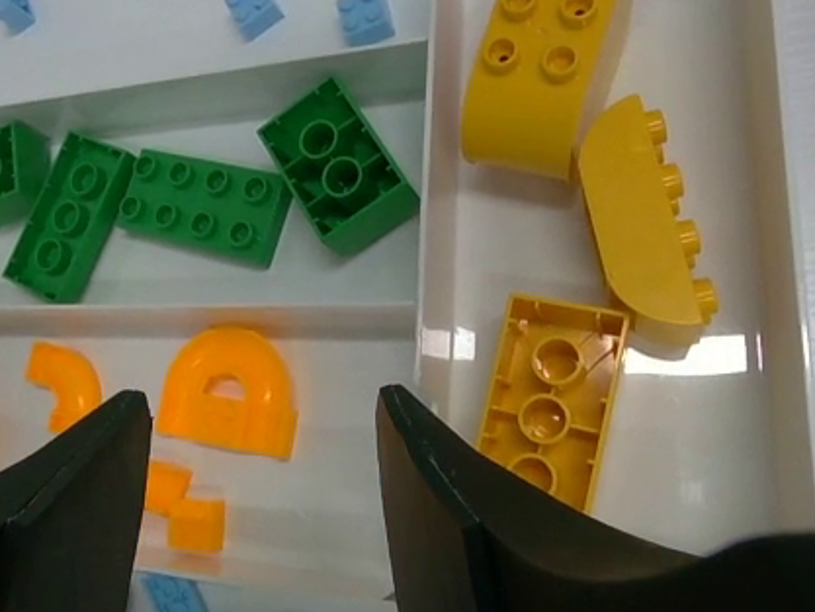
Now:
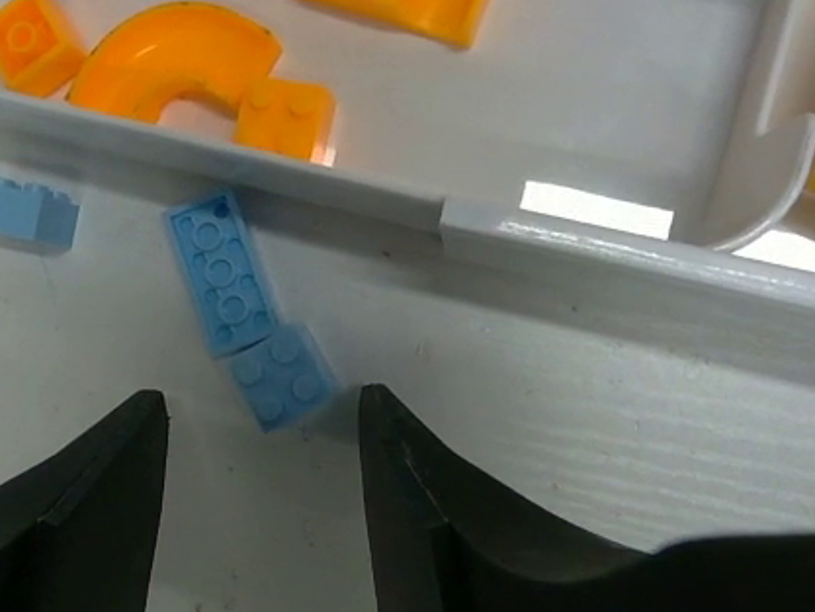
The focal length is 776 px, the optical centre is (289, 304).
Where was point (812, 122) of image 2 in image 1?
hidden
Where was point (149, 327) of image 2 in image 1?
out of view
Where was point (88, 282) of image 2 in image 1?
out of view
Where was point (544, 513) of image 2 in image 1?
on the gripper
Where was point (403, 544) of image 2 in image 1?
on the gripper
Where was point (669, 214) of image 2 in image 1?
hidden
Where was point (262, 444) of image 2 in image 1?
out of view
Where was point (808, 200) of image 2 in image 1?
hidden
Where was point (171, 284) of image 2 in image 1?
out of view
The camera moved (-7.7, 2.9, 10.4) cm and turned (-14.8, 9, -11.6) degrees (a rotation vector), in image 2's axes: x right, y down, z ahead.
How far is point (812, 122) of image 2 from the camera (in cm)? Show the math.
Same point in image 1: hidden, so can't triangulate
Depth ≈ 10.2 cm
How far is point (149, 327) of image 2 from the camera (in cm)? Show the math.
Same point in image 1: out of view, so can't triangulate
Depth ≈ 16.3 cm
